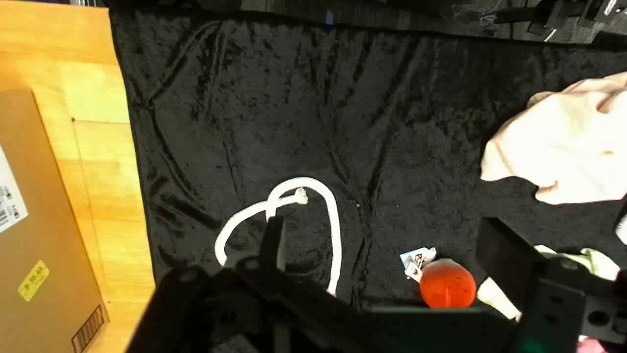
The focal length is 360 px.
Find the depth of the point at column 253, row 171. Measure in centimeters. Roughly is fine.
Approx. 52 cm.
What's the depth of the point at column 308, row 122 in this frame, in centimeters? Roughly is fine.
Approx. 50 cm.
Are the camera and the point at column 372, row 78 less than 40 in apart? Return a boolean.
True
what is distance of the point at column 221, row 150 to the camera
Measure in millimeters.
Approx. 514 mm.
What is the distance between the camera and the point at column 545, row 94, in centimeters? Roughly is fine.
Approx. 47 cm.
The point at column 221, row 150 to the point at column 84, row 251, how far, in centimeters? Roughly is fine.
Approx. 28 cm.
